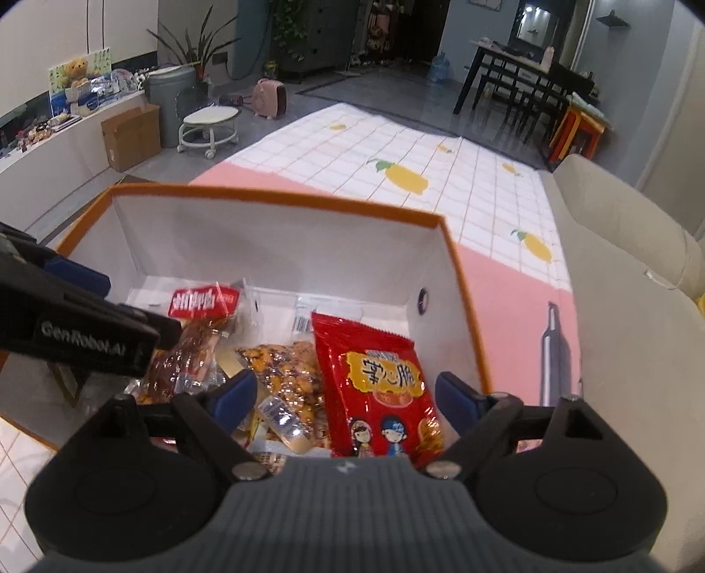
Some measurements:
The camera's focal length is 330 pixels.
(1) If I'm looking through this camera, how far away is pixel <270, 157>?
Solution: 513 mm.
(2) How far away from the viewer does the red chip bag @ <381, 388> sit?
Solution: 193 mm.
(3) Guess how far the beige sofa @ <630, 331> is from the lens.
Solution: 371 mm.
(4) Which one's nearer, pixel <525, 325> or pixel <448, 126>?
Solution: Pixel <525, 325>.
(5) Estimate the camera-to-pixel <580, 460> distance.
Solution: 50 mm.
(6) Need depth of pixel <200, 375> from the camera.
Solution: 208 mm.
